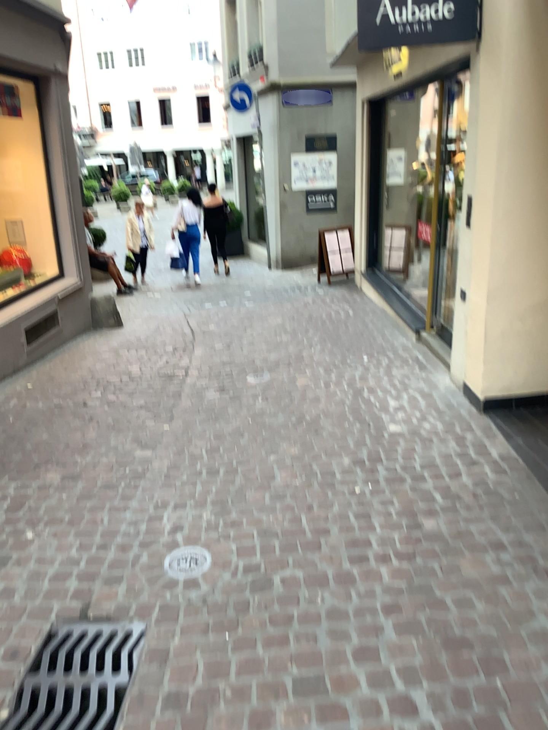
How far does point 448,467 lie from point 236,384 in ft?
6.84

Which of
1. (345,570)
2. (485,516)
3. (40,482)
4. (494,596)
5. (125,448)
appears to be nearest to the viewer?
(494,596)

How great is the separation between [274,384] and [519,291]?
1.99 metres

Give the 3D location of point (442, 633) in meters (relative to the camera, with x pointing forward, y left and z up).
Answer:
(2.08, -0.58, -0.95)

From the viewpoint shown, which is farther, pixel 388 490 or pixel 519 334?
pixel 519 334

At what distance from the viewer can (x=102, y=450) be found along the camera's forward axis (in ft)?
12.3

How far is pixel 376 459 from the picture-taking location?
11.3ft

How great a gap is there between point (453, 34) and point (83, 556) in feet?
11.9

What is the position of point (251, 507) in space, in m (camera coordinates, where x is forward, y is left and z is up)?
(2.98, 0.11, -0.74)

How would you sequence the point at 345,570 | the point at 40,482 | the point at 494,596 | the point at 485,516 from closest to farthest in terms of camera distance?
1. the point at 494,596
2. the point at 345,570
3. the point at 485,516
4. the point at 40,482

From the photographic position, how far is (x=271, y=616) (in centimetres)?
222

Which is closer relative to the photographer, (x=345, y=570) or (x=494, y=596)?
(x=494, y=596)

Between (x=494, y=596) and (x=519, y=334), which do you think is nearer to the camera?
(x=494, y=596)

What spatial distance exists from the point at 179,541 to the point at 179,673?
2.53ft

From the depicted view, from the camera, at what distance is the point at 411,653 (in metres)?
2.00

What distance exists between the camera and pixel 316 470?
132 inches

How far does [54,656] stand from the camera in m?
2.10

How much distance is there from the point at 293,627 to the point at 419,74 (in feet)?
11.9

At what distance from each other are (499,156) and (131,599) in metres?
3.04

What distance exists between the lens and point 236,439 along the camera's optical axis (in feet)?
12.6

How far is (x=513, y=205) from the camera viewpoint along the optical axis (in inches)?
140

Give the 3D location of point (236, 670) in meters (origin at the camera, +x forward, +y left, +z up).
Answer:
(1.98, 0.12, -1.03)

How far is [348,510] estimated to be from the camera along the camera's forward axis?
291cm
